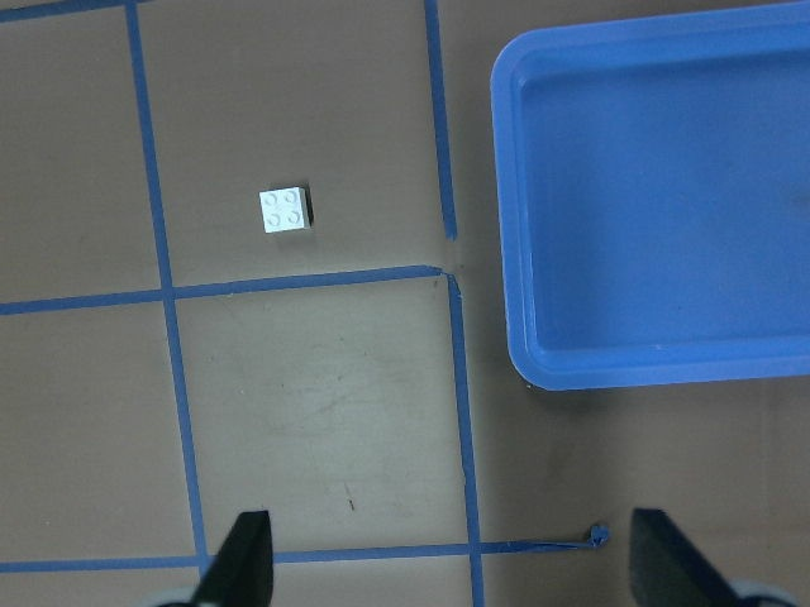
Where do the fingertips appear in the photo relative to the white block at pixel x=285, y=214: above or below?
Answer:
below
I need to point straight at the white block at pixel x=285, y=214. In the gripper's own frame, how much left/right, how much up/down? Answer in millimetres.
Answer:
111 to the left, 95 up
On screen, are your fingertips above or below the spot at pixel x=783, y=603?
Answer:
above
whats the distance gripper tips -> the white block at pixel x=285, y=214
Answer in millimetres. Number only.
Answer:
345
